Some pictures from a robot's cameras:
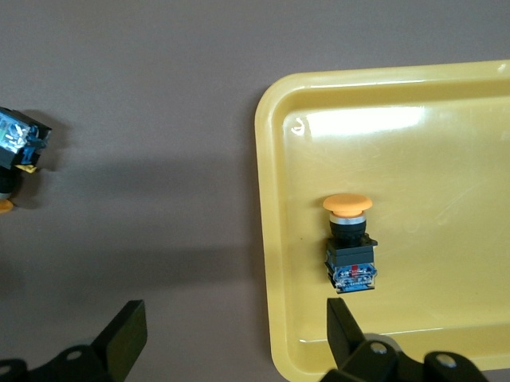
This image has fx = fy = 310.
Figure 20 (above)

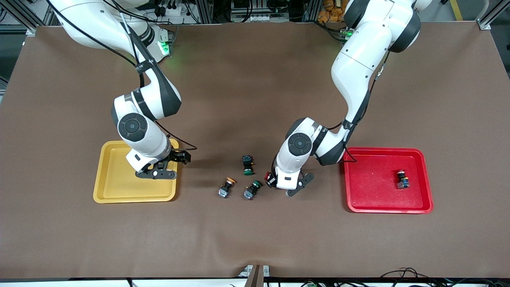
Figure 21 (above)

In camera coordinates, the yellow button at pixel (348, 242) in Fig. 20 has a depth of 25.3 centimetres.
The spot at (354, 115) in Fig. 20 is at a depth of 26.2 centimetres.
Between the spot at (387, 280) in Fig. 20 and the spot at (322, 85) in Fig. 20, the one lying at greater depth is the spot at (387, 280) in Fig. 20.
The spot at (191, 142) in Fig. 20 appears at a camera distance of 26.1 centimetres.
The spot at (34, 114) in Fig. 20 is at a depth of 25.2 centimetres.
